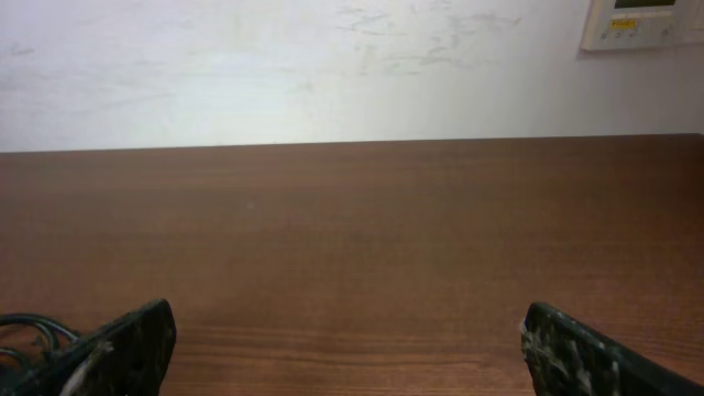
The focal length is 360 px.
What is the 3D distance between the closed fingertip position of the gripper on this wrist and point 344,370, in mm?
190

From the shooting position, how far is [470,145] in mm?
590

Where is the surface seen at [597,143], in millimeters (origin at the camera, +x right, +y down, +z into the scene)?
(405, -86, 578)

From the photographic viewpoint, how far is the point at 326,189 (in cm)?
48.9

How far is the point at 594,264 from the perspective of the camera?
343mm

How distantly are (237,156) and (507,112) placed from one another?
45.3 cm

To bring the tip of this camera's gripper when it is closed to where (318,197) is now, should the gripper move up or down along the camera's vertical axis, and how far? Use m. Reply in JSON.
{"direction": "up", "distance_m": 0.033}

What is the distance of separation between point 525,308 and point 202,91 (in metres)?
0.552

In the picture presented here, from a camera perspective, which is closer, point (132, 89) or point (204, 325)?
point (204, 325)

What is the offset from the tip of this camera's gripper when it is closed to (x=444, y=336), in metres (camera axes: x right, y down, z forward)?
(0.076, 0.076, 0.187)

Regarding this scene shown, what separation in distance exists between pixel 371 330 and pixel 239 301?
123 mm

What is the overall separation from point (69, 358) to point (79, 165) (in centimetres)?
66.5

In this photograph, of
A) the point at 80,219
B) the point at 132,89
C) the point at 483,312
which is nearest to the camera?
the point at 483,312

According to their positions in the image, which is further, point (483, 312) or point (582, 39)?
point (582, 39)

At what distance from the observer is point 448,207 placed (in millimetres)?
439

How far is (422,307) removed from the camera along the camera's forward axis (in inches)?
12.09

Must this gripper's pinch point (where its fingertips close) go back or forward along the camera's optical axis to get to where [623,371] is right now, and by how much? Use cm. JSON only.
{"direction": "back", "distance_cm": 3.3}

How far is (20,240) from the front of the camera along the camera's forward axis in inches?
16.43

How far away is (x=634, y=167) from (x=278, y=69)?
0.545 m

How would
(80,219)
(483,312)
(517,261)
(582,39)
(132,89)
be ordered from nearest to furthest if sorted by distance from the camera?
1. (483,312)
2. (517,261)
3. (80,219)
4. (582,39)
5. (132,89)

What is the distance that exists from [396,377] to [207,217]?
0.984ft

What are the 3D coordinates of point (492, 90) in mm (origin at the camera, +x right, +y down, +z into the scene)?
(229, -169, 571)

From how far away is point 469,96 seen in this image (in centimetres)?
57.6

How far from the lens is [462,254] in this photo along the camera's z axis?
36.4cm

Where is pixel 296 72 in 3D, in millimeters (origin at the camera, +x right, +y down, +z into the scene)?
(-84, -197, 565)

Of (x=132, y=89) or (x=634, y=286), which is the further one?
(x=132, y=89)

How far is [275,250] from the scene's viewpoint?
1.251 ft
